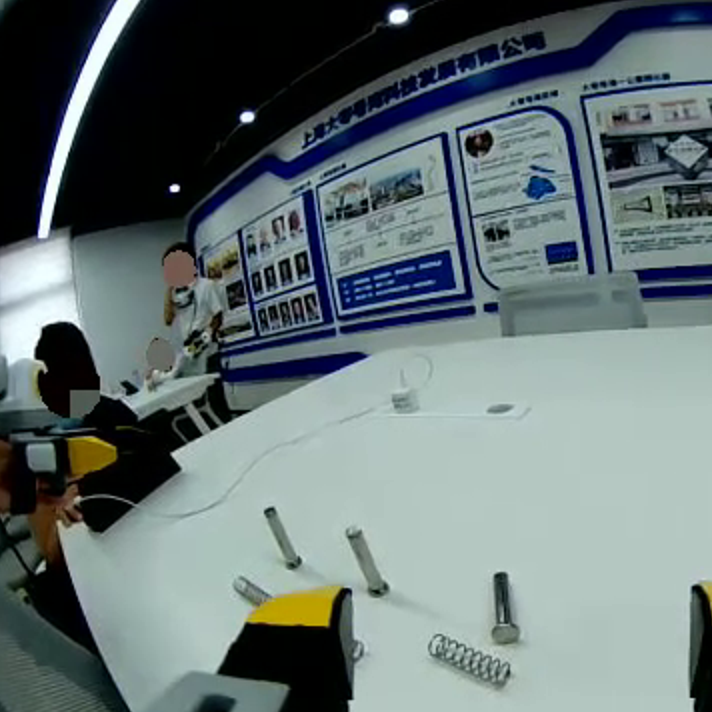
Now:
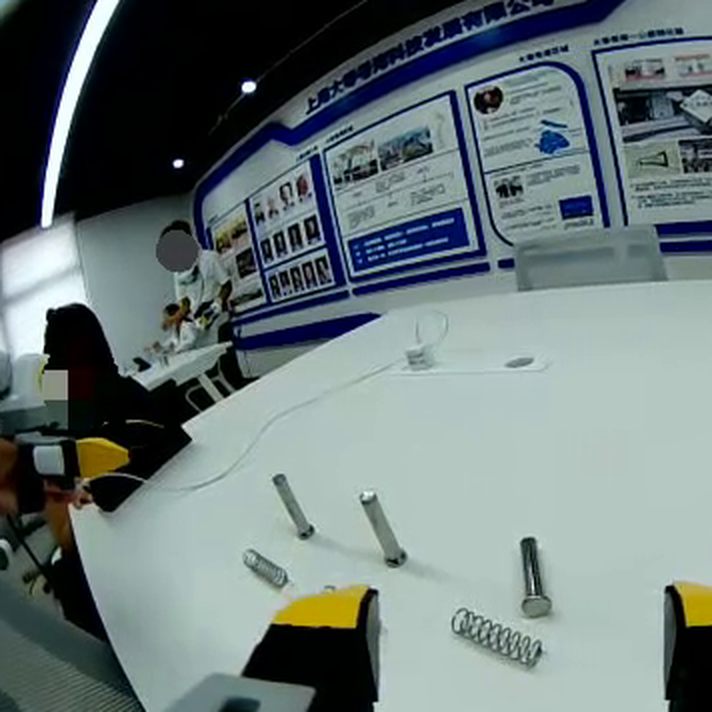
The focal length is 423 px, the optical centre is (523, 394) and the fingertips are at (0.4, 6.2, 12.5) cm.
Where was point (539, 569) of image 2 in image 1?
[509, 600]
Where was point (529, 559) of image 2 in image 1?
[500, 591]
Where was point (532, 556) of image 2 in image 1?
[503, 589]
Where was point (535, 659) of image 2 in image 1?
[504, 680]
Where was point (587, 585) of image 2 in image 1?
[558, 617]
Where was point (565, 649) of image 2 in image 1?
[534, 673]
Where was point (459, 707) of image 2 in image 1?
out of view
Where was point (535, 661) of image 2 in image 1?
[504, 681]
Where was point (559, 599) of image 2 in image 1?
[527, 628]
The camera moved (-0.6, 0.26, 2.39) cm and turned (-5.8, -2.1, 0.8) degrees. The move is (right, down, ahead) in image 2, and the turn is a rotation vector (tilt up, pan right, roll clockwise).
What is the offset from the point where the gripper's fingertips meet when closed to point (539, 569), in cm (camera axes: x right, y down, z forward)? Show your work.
Same point in image 1: (509, 600)
Lens distortion: too large to triangulate
Depth by eye ≈ 23.3 cm
Right of the camera ≈ 0.9 cm
Down from the camera ≈ 10.3 cm
Offset = (right, down, depth) - fingertips = (0.9, 10.3, 23.3) - (0.4, 6.2, 12.5) = (0.5, 4.1, 10.8) cm
Between the fingers? no
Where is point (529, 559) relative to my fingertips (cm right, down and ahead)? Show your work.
Same point in image 1: (500, 591)
Lens distortion: too large to triangulate
Depth by eye ≈ 23.8 cm
Right of the camera ≈ 0.3 cm
Down from the camera ≈ 9.8 cm
Offset = (right, down, depth) - fingertips = (0.3, 9.8, 23.8) - (0.4, 6.2, 12.5) = (-0.1, 3.6, 11.3) cm
Between the fingers? no
